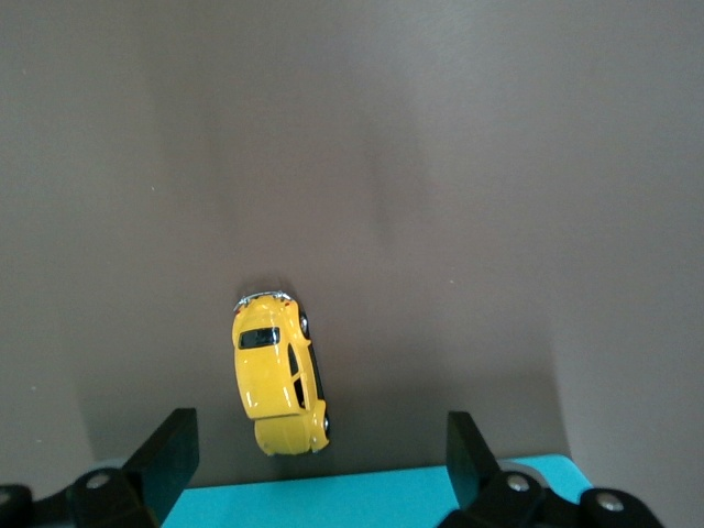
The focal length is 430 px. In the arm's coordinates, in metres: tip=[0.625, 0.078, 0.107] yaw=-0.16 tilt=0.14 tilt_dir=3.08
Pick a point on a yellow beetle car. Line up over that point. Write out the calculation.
Yellow beetle car: pixel (277, 374)
Where the gripper would land: (360, 335)
Offset right in the image ~ -0.044 m
Offset up in the image ~ -0.013 m
Image right, in the arm's axes = (cos(yaw), sin(yaw)) = (cos(-0.16), sin(-0.16)) = (0.987, -0.159)
Image up, in the arm's axes = (-sin(yaw), cos(yaw)) = (0.159, 0.987)
Move = offset right * image right + offset up * image up = -0.044 * (0.987, -0.159) + (-0.013) * (0.159, 0.987) = (-0.045, -0.006) m
Goal = tip + move = (0.625, 0.078) + (-0.045, -0.006) = (0.580, 0.072) m
Distance to move = sqrt((-0.045)**2 + (-0.006)**2) = 0.045 m
Lined up before the move (within 0.02 m)? 0.045 >= 0.02, so no
